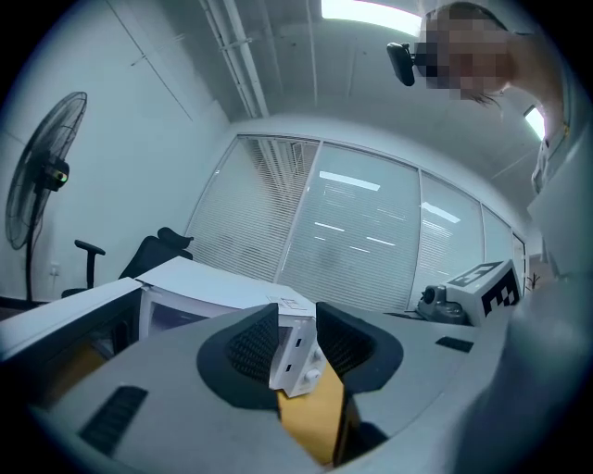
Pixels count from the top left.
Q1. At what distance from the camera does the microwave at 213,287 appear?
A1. 264 millimeters

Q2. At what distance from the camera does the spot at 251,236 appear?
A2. 1144 millimeters

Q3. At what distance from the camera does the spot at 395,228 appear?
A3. 1018 millimeters

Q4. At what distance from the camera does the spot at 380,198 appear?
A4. 1089 millimeters

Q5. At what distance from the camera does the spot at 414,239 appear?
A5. 976 millimeters

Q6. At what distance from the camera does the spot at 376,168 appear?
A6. 1164 millimeters

